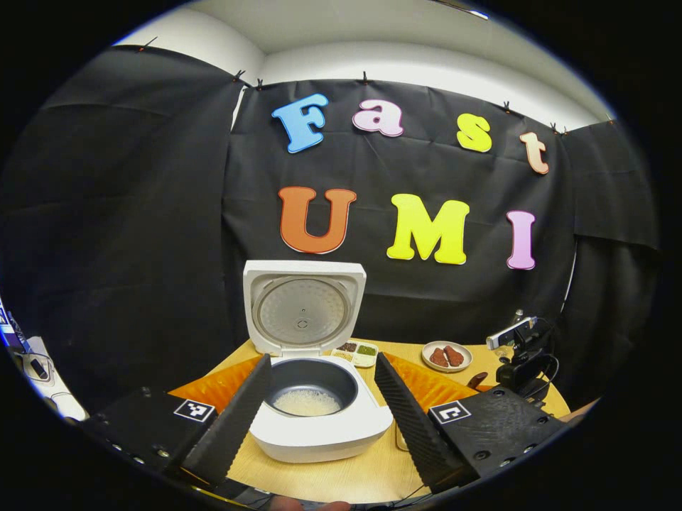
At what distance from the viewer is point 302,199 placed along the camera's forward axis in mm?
869

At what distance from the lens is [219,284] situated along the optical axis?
87.0 cm

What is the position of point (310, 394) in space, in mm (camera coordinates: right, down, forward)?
(-68, 368, 434)

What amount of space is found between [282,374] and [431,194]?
86.4cm

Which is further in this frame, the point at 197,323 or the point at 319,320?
the point at 197,323

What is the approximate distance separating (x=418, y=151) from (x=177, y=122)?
3.200 ft

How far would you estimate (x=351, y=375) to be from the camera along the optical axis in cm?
40.7

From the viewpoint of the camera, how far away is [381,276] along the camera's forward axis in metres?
0.885

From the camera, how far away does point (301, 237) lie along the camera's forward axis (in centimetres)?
88.6

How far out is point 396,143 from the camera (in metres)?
0.822

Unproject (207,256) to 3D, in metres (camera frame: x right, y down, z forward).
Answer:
(-0.539, 0.003, 0.807)

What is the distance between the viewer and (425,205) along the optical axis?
84.5 cm

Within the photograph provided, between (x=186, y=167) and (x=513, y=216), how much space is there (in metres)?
1.339

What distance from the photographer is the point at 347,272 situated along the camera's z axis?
1.392 ft

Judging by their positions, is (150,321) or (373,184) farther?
(373,184)

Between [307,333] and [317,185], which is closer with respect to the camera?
[307,333]

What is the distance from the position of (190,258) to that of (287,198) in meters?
0.474

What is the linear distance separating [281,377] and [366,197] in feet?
2.466

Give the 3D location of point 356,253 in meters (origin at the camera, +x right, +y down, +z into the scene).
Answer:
(0.063, -0.008, 0.885)

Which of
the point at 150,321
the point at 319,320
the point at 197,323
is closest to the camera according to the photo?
the point at 319,320

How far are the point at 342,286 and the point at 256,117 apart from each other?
3.176 feet

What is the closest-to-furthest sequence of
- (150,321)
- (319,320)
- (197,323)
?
(319,320)
(150,321)
(197,323)

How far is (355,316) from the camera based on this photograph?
1.583ft
